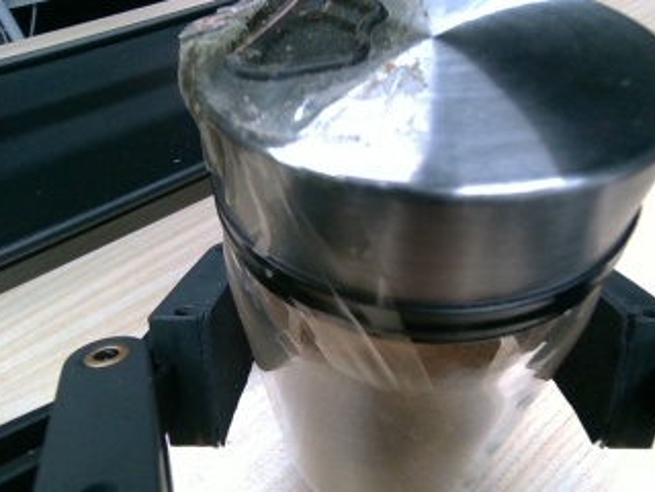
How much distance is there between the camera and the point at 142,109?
27.2 centimetres

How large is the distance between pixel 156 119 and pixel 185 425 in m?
0.223

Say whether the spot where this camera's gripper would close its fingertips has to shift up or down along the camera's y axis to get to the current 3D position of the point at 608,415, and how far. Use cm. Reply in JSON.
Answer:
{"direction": "down", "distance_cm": 2.1}

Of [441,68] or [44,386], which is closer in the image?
[441,68]

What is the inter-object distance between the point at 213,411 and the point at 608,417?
68 millimetres

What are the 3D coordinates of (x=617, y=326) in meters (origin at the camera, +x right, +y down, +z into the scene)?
(0.048, 0.013, 0.071)

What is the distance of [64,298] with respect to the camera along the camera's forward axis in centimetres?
17.9

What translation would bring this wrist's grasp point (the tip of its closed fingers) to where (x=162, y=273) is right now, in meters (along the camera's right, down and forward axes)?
(-0.083, 0.004, 0.072)

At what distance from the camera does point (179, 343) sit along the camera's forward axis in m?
0.074

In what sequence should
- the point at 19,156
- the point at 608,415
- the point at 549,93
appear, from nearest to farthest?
1. the point at 549,93
2. the point at 608,415
3. the point at 19,156

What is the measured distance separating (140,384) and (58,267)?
0.154 meters

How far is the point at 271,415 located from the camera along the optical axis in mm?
134

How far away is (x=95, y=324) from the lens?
16.9 cm

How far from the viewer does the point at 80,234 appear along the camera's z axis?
8.04 inches

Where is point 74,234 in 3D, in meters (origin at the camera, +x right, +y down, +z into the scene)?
(-0.111, -0.005, 0.203)

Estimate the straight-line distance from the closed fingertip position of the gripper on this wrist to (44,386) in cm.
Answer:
12.4

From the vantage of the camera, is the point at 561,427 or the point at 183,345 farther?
the point at 561,427

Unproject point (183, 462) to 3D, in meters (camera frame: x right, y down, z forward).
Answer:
(-0.041, 0.061, 0.128)

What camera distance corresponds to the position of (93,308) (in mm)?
175

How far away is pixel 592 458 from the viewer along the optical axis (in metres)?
0.121

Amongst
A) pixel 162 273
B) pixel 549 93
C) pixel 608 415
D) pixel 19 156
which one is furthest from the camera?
pixel 19 156

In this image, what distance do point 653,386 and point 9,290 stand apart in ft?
0.703

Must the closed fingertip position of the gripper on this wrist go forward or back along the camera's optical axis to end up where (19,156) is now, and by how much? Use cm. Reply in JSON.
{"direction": "forward", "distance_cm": 13.3}

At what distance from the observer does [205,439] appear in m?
0.078

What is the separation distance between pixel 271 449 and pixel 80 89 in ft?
0.880

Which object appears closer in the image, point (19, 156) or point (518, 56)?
point (518, 56)

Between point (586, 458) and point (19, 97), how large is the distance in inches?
13.86
